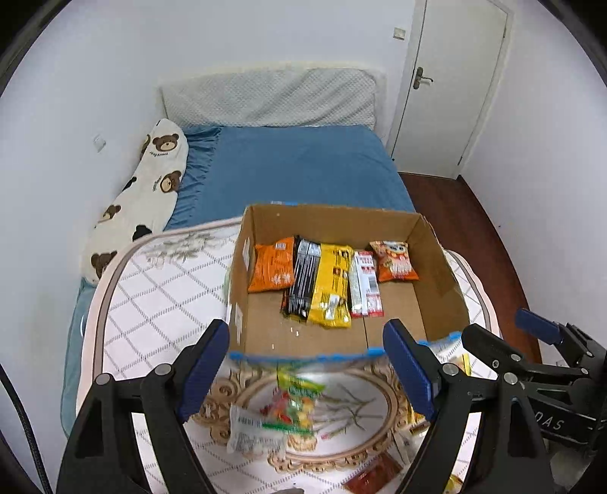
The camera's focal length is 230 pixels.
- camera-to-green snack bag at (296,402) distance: 27cm
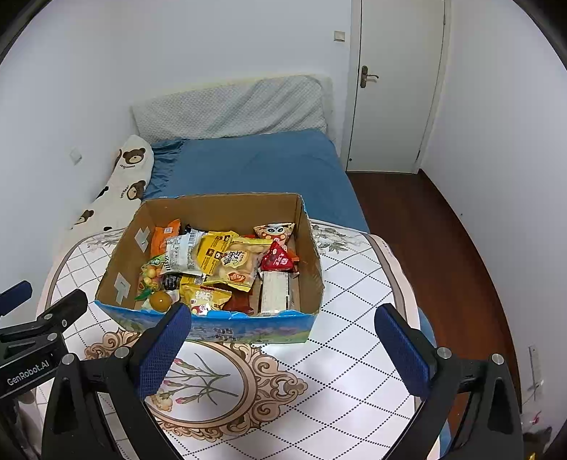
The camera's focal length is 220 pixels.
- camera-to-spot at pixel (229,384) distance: 26cm
